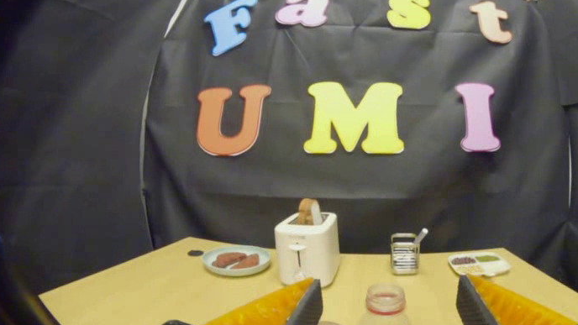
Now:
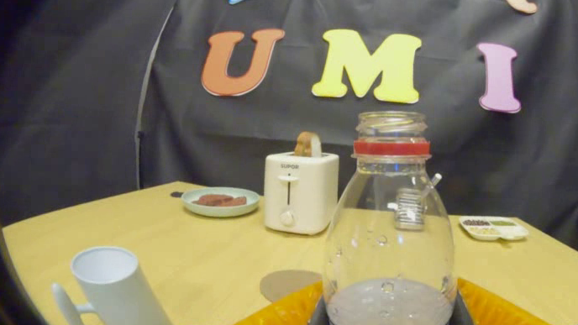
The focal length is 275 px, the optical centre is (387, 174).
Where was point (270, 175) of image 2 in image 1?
[281, 244]
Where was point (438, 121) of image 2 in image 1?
[424, 168]
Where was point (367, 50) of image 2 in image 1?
[351, 103]
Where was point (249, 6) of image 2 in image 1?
[232, 58]
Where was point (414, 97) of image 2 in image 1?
[400, 147]
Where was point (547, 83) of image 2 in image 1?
[525, 115]
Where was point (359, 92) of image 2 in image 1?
[348, 147]
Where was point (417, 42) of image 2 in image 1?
[398, 89]
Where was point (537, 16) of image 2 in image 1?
[512, 44]
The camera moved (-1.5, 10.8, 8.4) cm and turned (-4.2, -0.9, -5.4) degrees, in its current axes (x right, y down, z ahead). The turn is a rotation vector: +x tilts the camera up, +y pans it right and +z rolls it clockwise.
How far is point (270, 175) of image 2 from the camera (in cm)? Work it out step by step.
Same point in image 1: (281, 244)
Lens distortion: too large to triangulate
Depth ≈ 48.2 cm
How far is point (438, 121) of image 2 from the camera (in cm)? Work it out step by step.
Same point in image 1: (424, 168)
Lens distortion: too large to triangulate
Depth ≈ 84.2 cm
